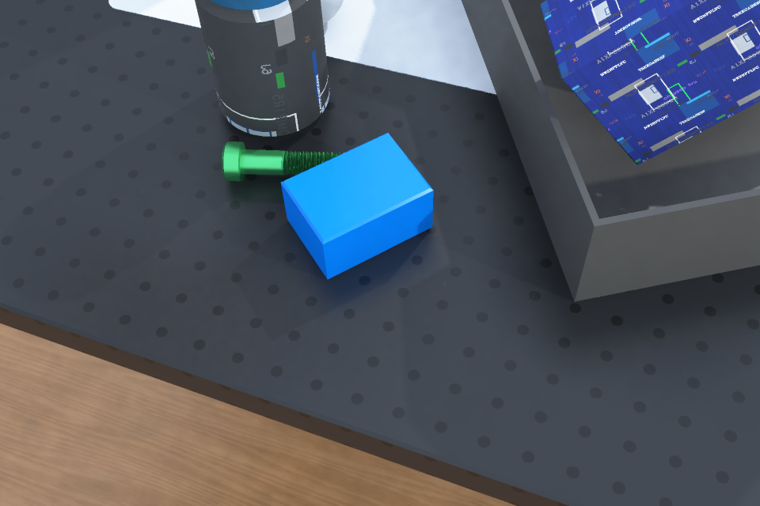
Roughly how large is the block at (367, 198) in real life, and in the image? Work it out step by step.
True size ≈ 8.1 cm
Edge pixels: (297, 234), (419, 173)
Size in pixels = √((419 − 297)² + (234 − 173)²) = 136 px
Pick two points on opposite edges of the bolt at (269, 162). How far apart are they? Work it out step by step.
True size ≈ 5.8 cm
Edge pixels: (221, 160), (316, 165)
Size in pixels = √((316 − 221)² + (165 − 160)²) = 95 px
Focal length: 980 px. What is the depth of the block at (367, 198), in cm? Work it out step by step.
Depth = focal length × true size ÷ size in pixels = 980 × 8.1 ÷ 136 = 58.4 cm
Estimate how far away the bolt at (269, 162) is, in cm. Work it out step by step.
Depth = focal length × true size ÷ size in pixels = 980 × 5.8 ÷ 95 = 59.8 cm
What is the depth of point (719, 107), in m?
0.529
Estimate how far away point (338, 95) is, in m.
0.663
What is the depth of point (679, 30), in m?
0.485
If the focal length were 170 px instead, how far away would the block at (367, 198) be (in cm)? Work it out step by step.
Depth = focal length × true size ÷ size in pixels = 170 × 8.1 ÷ 136 = 10.1 cm
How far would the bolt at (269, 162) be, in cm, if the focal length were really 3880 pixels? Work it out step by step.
Depth = focal length × true size ÷ size in pixels = 3880 × 5.8 ÷ 95 = 236.9 cm
